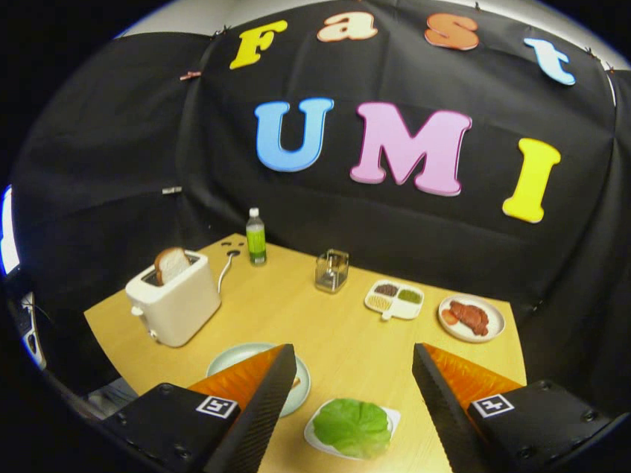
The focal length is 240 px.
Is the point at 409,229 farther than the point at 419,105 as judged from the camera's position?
Yes

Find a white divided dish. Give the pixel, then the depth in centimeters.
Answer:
(393, 299), 60.8 centimeters

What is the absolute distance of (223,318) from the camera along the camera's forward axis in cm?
55.5

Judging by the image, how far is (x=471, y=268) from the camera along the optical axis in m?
0.68

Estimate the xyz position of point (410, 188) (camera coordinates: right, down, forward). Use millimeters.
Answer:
(283, -171, 693)

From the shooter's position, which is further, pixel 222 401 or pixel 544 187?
pixel 544 187

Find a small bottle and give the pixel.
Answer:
(256, 237)

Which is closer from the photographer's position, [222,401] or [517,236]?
[222,401]

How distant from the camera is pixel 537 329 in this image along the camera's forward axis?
0.56 meters

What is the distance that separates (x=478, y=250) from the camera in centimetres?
65.3

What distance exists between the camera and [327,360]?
44.1 centimetres

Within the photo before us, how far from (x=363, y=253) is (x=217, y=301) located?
521 millimetres

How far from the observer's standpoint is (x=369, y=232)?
808 millimetres

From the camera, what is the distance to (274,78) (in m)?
0.75

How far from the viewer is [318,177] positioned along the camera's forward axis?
0.82 meters

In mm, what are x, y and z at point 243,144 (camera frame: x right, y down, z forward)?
(-310, -435, 921)

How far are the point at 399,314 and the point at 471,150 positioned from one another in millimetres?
572

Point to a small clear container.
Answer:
(331, 270)

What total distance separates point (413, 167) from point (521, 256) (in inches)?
19.42

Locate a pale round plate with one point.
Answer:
(234, 356)

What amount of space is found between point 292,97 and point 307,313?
822 millimetres

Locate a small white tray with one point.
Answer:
(390, 418)

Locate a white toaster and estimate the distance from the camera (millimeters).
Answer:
(175, 302), 427 millimeters
